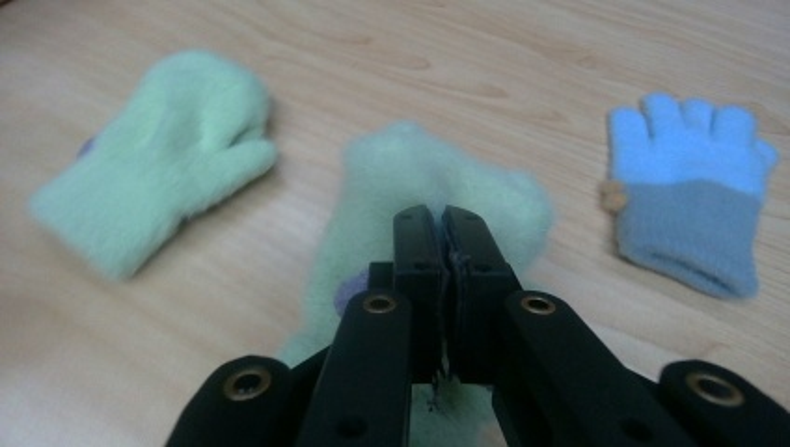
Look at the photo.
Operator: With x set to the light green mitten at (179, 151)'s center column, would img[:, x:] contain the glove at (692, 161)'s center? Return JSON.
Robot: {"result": "yes"}
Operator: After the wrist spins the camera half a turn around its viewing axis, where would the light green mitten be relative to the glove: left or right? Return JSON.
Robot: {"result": "right"}
